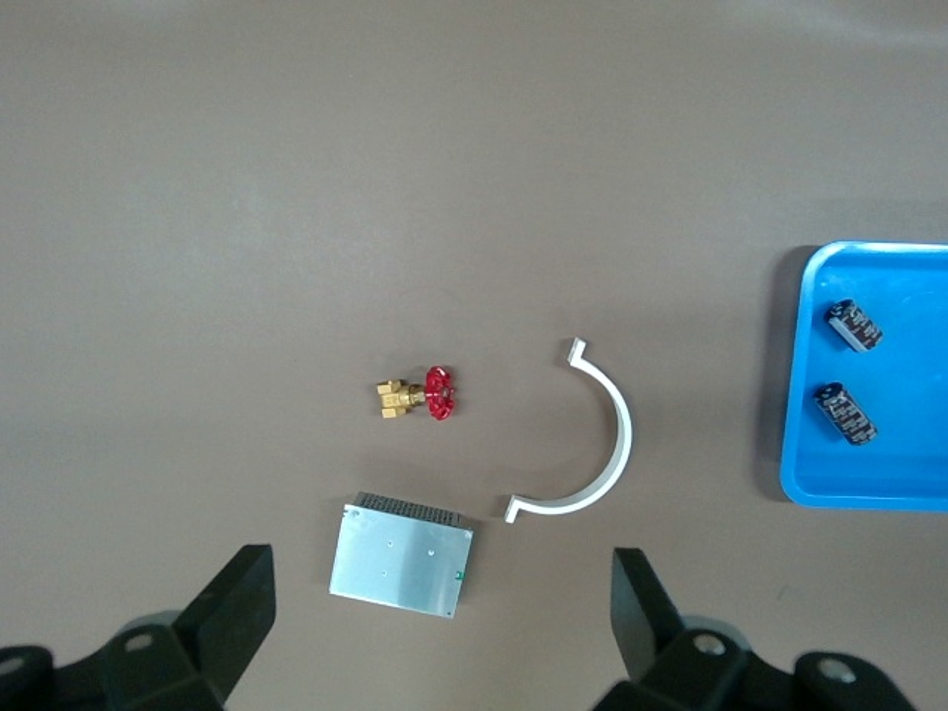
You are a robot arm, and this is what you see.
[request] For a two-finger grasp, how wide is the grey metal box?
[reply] 128 millimeters
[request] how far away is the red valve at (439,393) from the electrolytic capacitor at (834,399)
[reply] 384 millimeters
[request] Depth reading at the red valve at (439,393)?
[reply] 544 millimeters
